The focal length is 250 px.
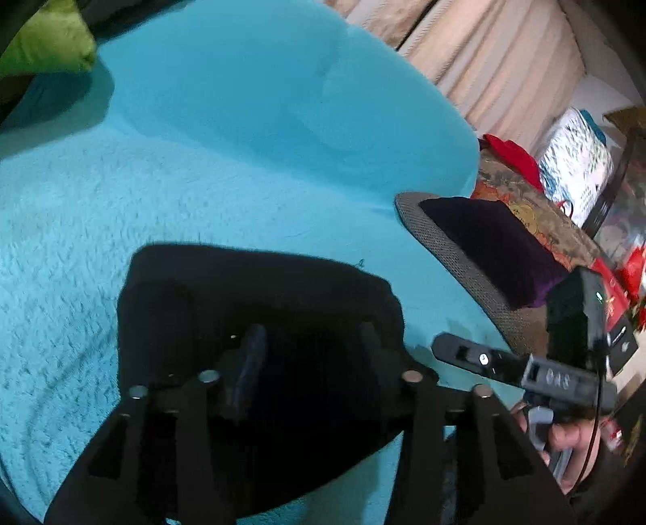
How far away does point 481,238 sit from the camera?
531mm

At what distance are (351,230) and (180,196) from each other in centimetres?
29.8

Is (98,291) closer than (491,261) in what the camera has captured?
Yes

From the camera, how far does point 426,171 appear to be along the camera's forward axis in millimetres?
715

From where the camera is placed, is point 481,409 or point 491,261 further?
point 491,261

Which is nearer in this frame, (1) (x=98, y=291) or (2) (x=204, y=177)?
(1) (x=98, y=291)

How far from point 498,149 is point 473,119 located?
0.682ft

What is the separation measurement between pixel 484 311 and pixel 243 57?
0.78m

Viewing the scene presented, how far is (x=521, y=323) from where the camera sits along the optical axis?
39.2cm

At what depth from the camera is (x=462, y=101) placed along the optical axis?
0.80 metres

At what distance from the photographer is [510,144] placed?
87.1 cm

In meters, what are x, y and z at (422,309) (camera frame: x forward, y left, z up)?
(0.349, -0.169, -0.066)

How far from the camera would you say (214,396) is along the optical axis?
6.9 centimetres

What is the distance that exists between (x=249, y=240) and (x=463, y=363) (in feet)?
0.76

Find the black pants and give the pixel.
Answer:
(259,299)

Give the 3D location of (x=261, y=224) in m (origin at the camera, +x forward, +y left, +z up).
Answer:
(0.305, 0.062, 0.051)

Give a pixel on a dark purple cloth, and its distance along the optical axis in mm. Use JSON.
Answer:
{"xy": [493, 250], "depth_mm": 504}

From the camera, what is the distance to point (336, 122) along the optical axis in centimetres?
53.8

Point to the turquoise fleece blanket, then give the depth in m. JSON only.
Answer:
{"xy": [121, 210], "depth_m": 0.190}

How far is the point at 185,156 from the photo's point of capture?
0.36 m
